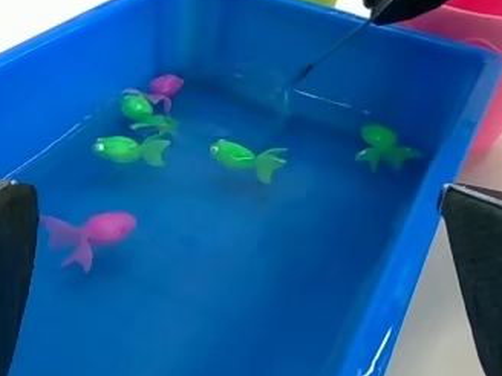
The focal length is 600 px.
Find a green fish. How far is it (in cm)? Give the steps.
Location: (233, 156)
Opposite edges: (213, 156), (280, 166)
Size in pixels = √((280 - 213)² + (166 - 156)²) = 68 px
Real size ≈ 3.5 cm
Depth = focal length × real size / size in pixels = 600 × 3.5 / 68 = 30.9 cm
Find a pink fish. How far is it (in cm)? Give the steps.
Location: (110, 226)
Opposite edges: (49, 244), (124, 239)
Size in pixels = √((124 - 49)² + (244 - 239)²) = 75 px
Real size ≈ 3.1 cm
Depth = focal length × real size / size in pixels = 600 × 3.1 / 75 = 24.8 cm
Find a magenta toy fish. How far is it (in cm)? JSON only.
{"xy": [166, 84], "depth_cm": 35.1}
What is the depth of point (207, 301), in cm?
23.6
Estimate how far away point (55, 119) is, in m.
0.29
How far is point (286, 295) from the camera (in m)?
0.24
